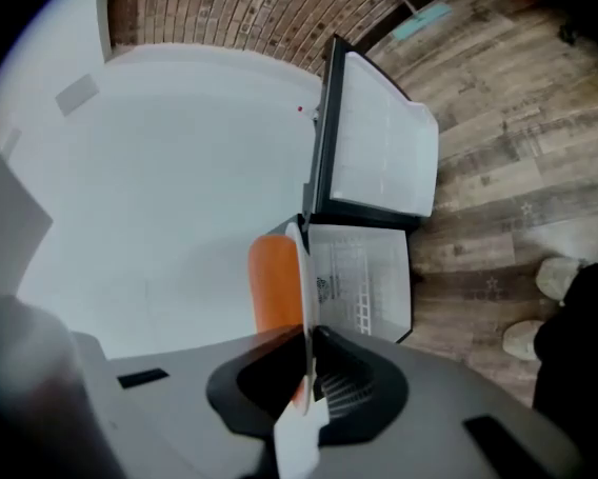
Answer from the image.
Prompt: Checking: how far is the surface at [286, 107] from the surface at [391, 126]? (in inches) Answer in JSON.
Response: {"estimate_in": 31.5}

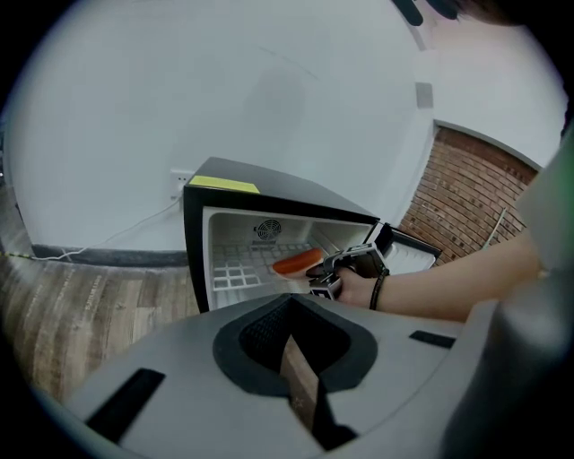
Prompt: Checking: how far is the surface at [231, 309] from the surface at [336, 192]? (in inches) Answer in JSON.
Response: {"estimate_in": 29.2}

